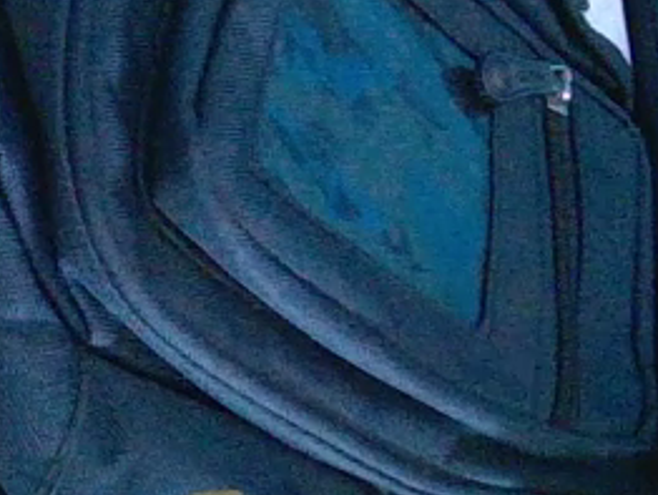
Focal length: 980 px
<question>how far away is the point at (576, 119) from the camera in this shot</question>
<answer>30.2cm</answer>
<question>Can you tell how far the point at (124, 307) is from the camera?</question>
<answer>16.6cm</answer>
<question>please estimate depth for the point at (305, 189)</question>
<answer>19.5cm</answer>
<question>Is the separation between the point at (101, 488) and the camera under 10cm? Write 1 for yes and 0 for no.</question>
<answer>0</answer>
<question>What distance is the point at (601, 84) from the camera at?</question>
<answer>32.8cm</answer>
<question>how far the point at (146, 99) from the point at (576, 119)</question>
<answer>16.6cm</answer>
